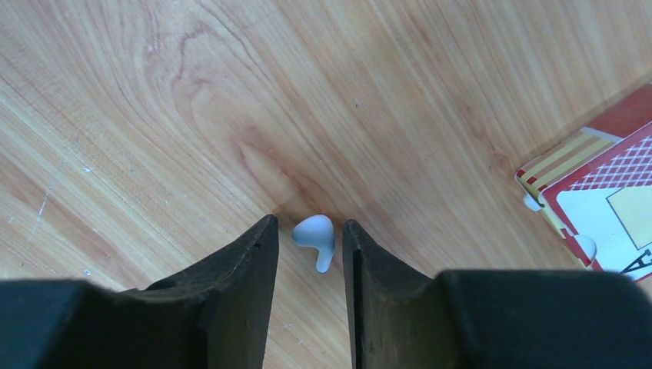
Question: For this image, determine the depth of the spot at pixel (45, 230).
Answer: 15.3 cm.

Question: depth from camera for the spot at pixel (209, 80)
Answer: 12.7 cm.

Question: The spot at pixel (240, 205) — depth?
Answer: 14.8 cm.

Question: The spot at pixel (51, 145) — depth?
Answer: 13.7 cm.

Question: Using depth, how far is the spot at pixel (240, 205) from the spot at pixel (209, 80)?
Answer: 5.5 cm.

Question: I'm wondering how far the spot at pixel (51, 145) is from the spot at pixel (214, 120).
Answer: 7.1 cm.

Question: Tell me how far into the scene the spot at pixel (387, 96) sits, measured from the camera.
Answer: 12.9 cm.

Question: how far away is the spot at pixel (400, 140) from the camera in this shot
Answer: 13.6 cm.

